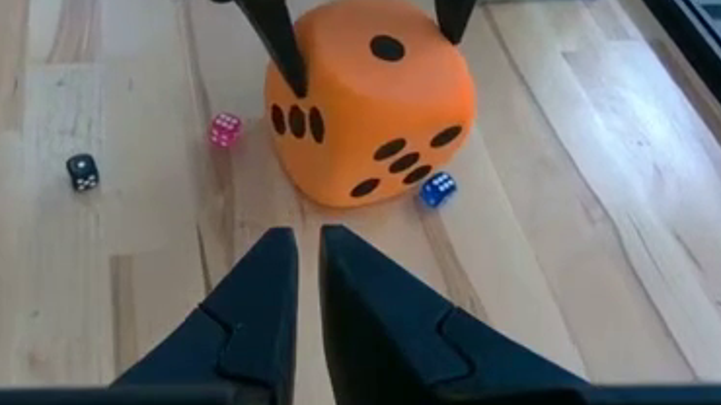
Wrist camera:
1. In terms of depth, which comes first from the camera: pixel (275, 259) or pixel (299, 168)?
Pixel (275, 259).
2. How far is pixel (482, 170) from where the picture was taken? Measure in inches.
Approx. 15.0 inches.
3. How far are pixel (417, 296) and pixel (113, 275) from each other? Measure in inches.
Approx. 9.6 inches.
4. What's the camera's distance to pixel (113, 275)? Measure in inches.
Approx. 11.4 inches.
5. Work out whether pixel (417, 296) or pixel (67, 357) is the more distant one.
Pixel (67, 357).
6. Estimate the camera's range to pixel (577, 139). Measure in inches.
Approx. 16.3 inches.
